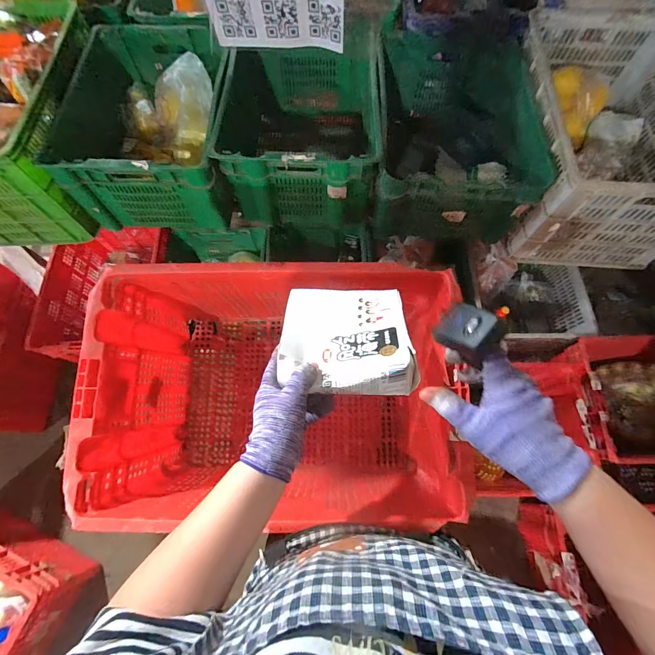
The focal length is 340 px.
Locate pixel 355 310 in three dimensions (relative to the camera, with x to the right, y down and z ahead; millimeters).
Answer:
(40, -25, 482)

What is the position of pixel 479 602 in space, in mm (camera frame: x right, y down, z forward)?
(98, 177, 216)

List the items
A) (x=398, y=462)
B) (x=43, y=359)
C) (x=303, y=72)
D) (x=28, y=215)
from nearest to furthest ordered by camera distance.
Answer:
(x=398, y=462) < (x=28, y=215) < (x=303, y=72) < (x=43, y=359)

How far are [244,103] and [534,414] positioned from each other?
4.162 feet

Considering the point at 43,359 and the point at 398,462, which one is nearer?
the point at 398,462

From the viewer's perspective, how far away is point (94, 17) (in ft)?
3.261

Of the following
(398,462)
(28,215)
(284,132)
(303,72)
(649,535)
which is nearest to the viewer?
(649,535)

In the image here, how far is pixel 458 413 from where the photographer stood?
0.285m

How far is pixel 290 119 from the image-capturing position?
3.829 ft

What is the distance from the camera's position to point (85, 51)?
37.67 inches

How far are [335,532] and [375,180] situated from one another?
74.3 centimetres

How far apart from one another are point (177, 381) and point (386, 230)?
67.5 cm

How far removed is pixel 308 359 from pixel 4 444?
165.5cm

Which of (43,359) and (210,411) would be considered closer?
(210,411)

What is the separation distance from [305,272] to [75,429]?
1.381 ft

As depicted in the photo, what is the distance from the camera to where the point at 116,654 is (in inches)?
9.60

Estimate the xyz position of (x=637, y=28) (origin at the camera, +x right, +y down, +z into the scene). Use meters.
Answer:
(0.840, -0.810, 0.908)

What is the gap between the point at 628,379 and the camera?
129.1cm

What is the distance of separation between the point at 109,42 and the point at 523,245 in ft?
4.292

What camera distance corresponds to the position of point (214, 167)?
819 mm

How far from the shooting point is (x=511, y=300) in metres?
1.400

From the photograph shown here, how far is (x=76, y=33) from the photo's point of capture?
93.9 cm
